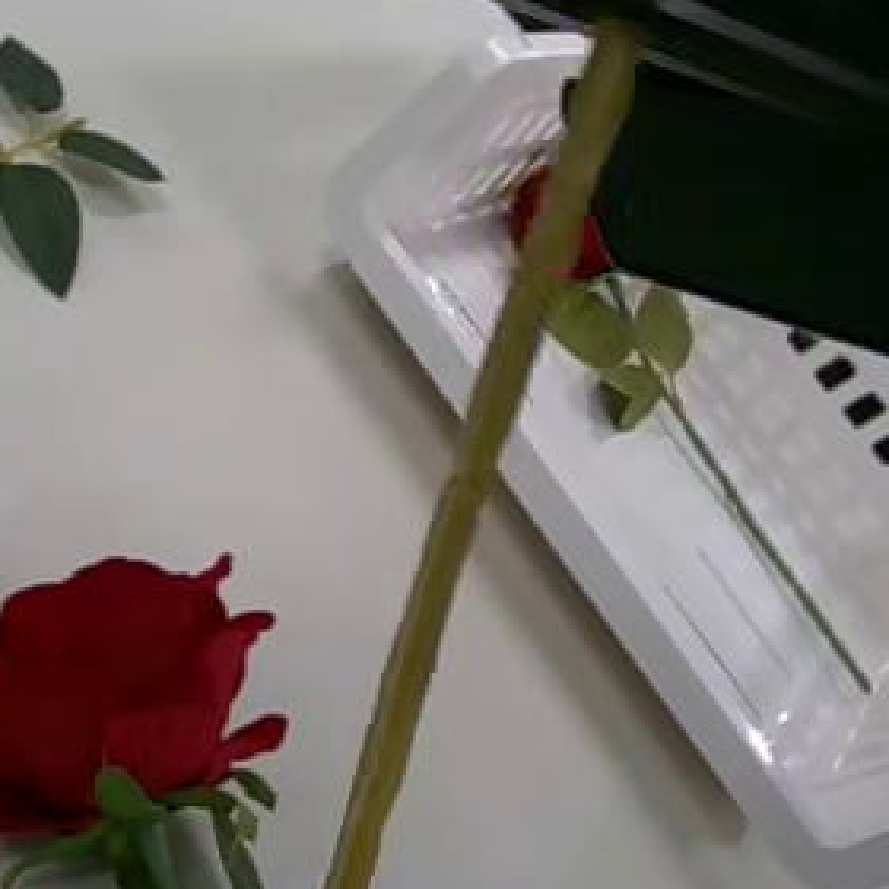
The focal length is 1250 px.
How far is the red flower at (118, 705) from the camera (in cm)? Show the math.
True size ≈ 5.9 cm
Endpoints: (73, 575), (149, 794)
Size in the image = √((149 - 73)² + (794 - 575)²) = 232 px
Distance = focal length · true size / size in the image = 1250 · 5.9 / 232 = 31.8 cm
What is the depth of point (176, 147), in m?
0.55
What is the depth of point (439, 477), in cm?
53.3
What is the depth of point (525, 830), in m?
0.45
